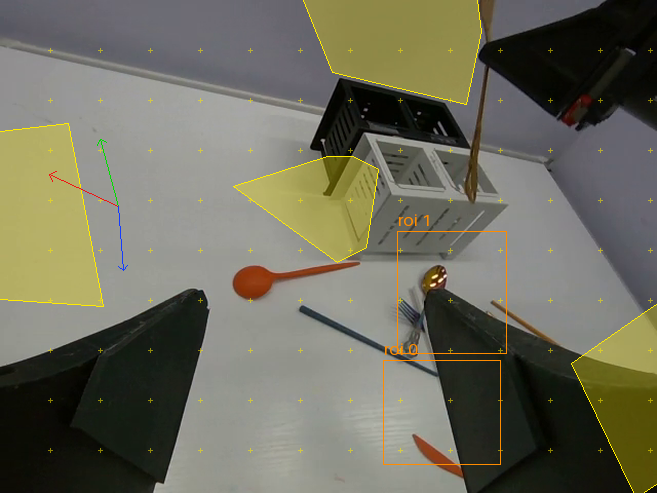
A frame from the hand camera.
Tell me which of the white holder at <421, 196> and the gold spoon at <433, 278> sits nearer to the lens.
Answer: The white holder.
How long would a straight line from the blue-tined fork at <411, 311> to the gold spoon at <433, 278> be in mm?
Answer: Approx. 63 mm.
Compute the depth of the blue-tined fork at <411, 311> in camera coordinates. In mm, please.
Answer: Approx. 528 mm.
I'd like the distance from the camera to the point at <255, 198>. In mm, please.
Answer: Approx. 546 mm.
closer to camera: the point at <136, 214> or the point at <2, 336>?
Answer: The point at <2, 336>.
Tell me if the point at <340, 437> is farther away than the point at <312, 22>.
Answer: No.
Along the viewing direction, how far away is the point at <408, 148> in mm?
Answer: Approx. 524 mm.
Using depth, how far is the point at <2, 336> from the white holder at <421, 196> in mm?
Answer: Approx. 430 mm.
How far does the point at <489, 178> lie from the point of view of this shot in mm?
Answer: Approx. 547 mm.
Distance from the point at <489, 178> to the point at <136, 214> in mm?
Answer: Approx. 454 mm.
